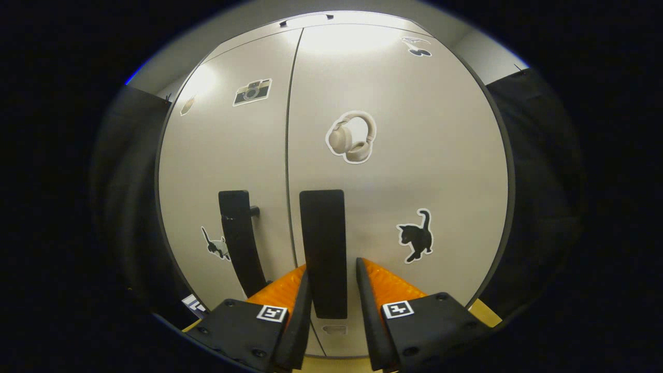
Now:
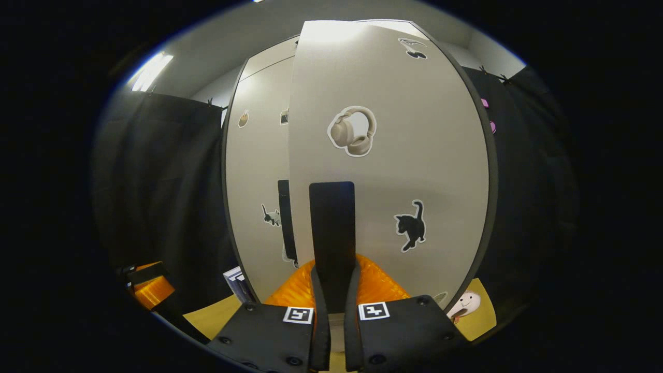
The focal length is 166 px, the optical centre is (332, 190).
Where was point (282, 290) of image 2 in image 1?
moved
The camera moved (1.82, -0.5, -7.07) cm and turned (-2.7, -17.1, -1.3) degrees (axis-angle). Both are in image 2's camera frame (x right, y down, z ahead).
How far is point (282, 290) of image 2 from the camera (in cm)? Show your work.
Same point in image 1: it moved, so can't triangulate
Depth ≈ 8.3 cm
